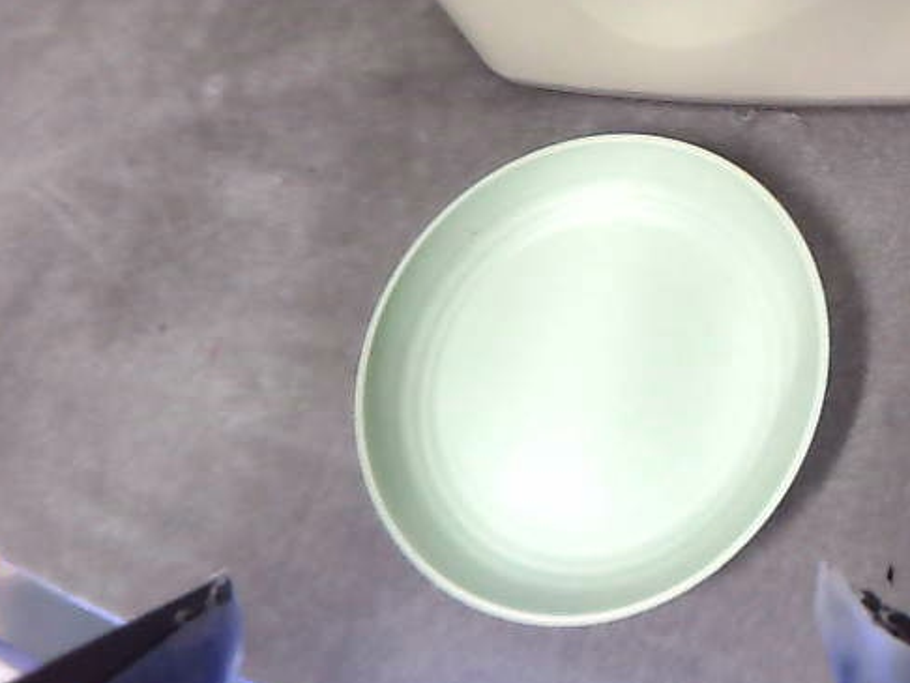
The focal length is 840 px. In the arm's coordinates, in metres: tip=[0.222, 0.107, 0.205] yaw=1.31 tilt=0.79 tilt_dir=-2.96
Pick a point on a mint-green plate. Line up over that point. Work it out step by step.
Mint-green plate: at (590, 384)
Spot straight below the gripper: (743, 671)
Error right in the image ≈ -0.051 m
Error up in the image ≈ 0.113 m
Image right, in the arm's axes = (cos(yaw), sin(yaw)) = (cos(1.31), sin(1.31)) = (0.258, 0.966)
Image up, in the arm's axes = (-sin(yaw), cos(yaw)) = (-0.966, 0.258)
Move = error right · image right + error up · image up = -0.051 · (0.258, 0.966) + 0.113 · (-0.966, 0.258) = (-0.122, -0.020) m
New position = tip + move = (0.222, 0.107) + (-0.122, -0.020) = (0.100, 0.087) m
Length of the move = √((-0.122)² + (-0.020)²) = 0.124 m
Lined up to begin with (within 0.02 m)? 0.124 ≥ 0.02, so no
